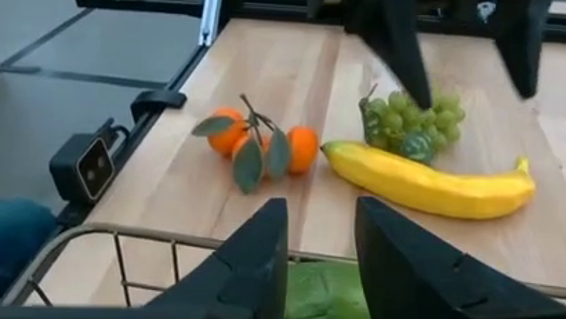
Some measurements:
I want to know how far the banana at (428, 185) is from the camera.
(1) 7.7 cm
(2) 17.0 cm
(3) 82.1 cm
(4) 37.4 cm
(4)
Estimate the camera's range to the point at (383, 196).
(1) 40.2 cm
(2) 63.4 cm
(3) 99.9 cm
(1)
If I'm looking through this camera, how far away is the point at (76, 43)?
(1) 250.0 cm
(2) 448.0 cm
(1)
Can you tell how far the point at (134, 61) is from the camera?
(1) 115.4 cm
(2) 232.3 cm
(2)
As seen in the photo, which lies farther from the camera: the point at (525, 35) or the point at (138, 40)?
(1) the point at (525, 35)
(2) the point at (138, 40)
(2)
